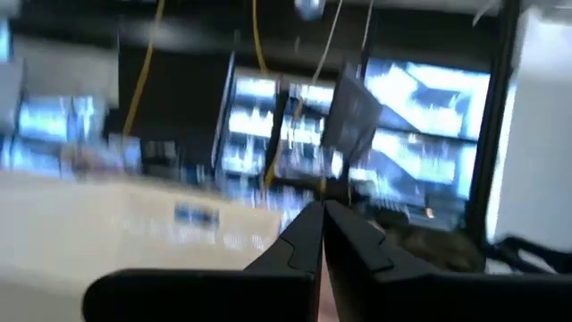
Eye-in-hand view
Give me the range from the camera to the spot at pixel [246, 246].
Roughly 50.8 centimeters
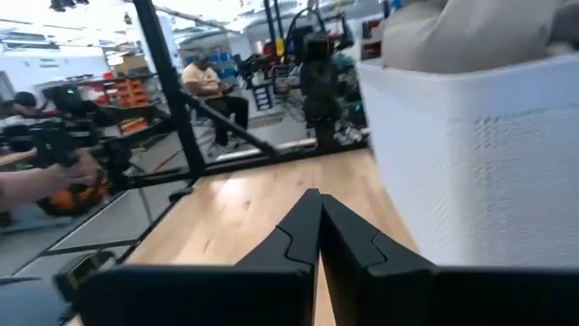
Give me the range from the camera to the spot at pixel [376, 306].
Roughly 5.5 centimeters
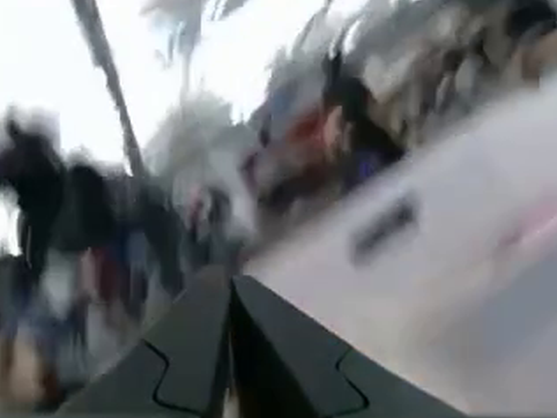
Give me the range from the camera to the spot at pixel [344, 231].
Roughly 58.2 centimeters
